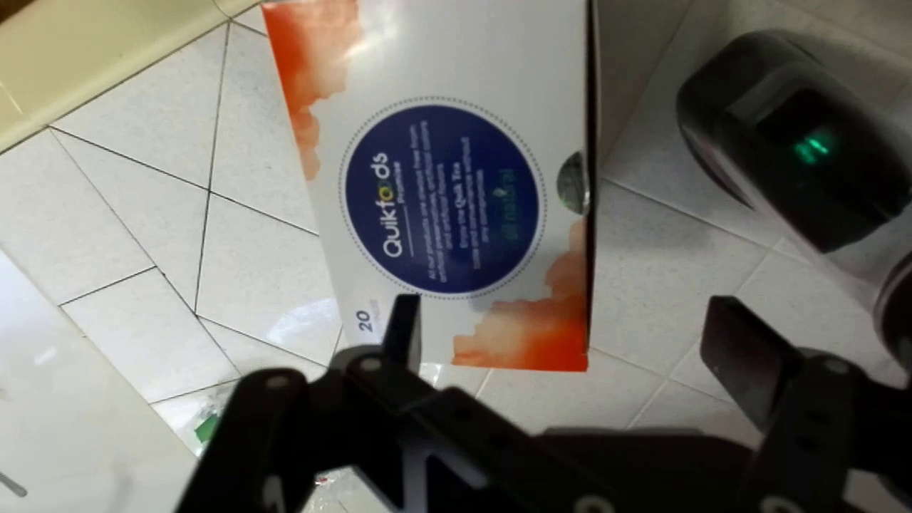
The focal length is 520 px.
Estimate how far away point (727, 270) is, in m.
0.310
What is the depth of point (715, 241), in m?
0.302
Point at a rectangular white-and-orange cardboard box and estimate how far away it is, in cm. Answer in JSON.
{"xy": [442, 87], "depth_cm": 15.4}
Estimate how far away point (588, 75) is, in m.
0.148
